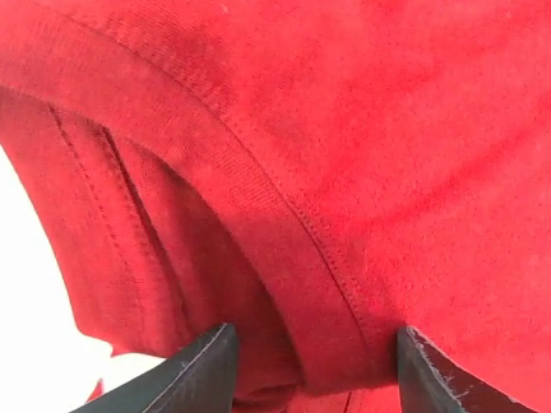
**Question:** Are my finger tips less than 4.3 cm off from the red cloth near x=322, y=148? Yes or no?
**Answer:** No.

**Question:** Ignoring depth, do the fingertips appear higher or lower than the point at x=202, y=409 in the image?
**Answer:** Higher.

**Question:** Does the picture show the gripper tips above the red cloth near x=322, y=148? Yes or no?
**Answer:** No.

